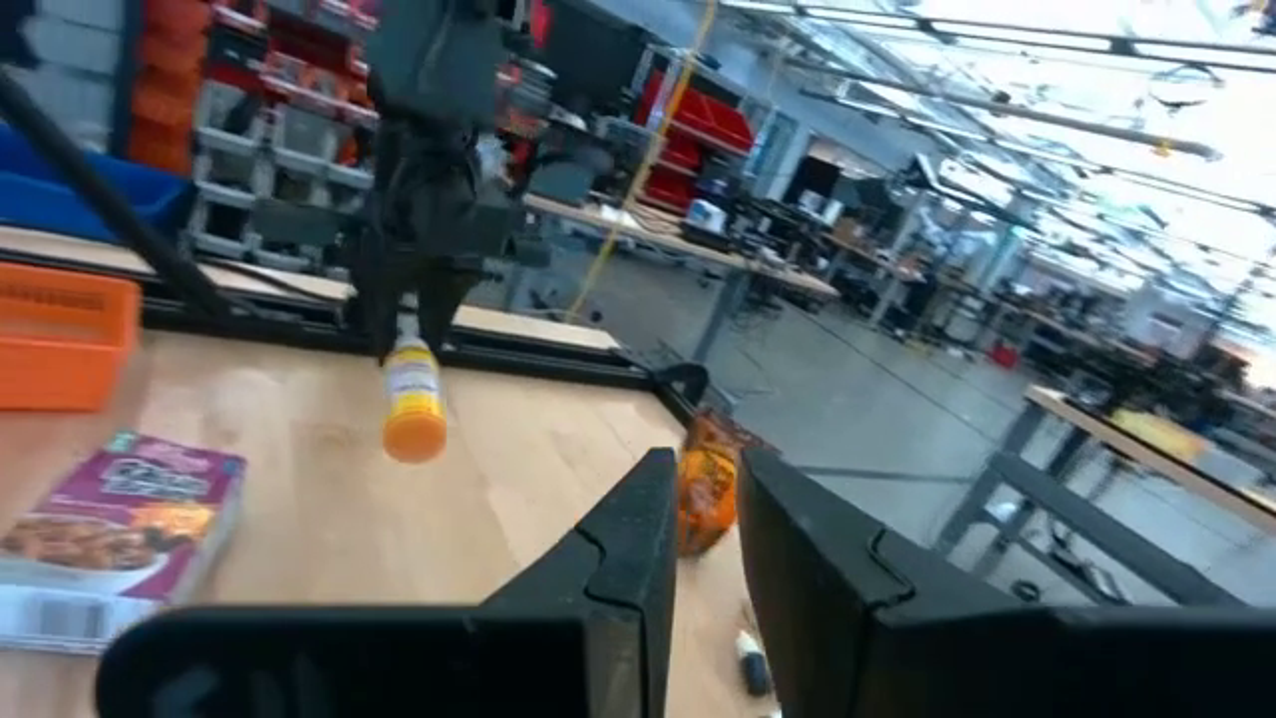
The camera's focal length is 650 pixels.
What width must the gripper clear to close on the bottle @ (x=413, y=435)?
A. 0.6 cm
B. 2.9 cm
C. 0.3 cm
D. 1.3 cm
B.
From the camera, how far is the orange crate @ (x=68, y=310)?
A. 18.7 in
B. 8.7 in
A.
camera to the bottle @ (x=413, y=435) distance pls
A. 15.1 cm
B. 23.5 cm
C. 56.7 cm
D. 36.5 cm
D.
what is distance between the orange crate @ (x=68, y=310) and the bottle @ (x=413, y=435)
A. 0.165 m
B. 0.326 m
B.
